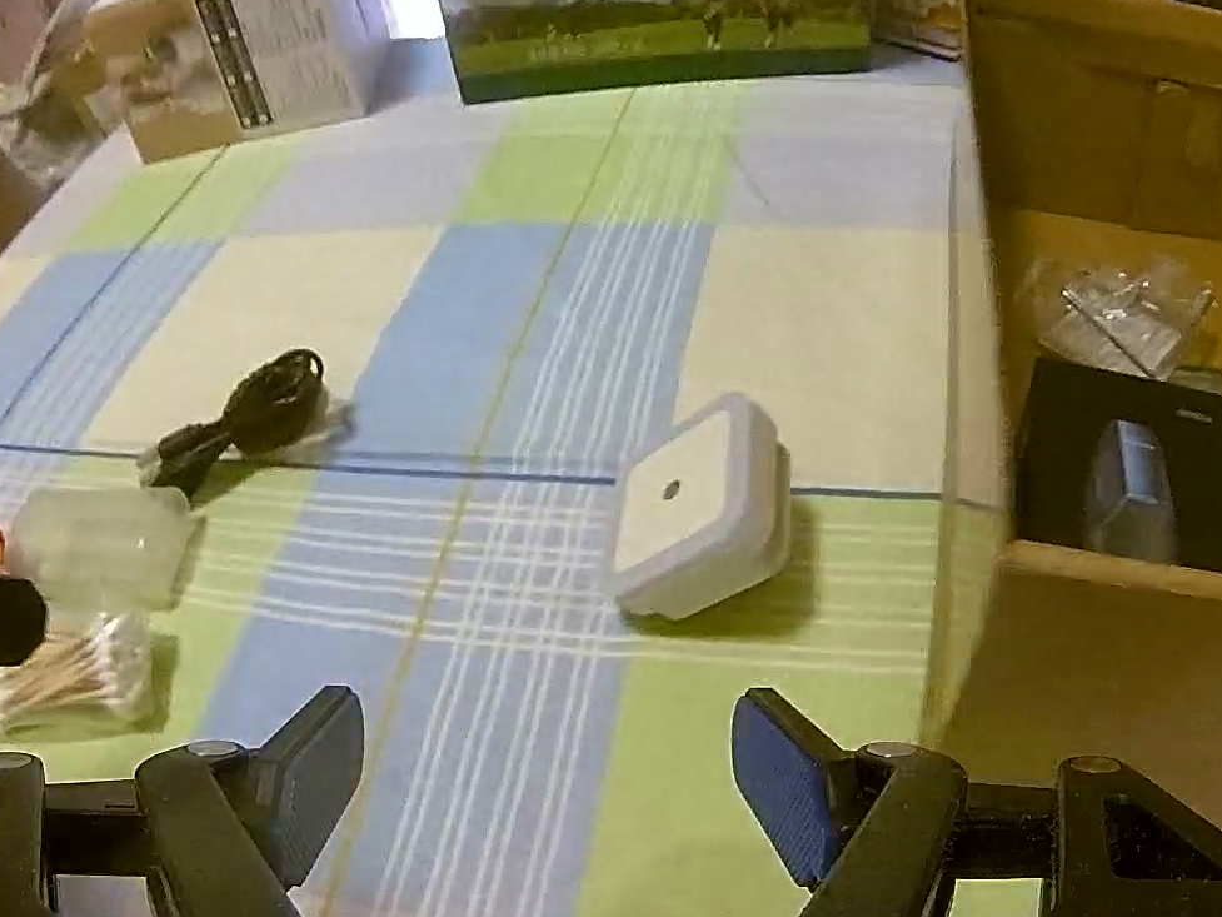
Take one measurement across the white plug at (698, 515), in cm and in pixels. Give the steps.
True span: about 6.7 cm
Opposite edges: (696, 613), (702, 409)
Span in the image = sqrt((702 - 696)^2 + (613 - 409)^2) = 204 px
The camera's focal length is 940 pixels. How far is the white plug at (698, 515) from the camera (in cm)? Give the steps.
Depth = focal length * true span / span in the image = 940 * 6.7 / 204 = 30.9 cm
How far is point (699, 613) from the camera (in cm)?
31.1
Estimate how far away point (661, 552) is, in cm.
28.5
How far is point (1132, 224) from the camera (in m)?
0.399
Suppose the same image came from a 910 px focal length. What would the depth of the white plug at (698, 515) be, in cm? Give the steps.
Depth = focal length * true span / span in the image = 910 * 6.7 / 204 = 29.9 cm
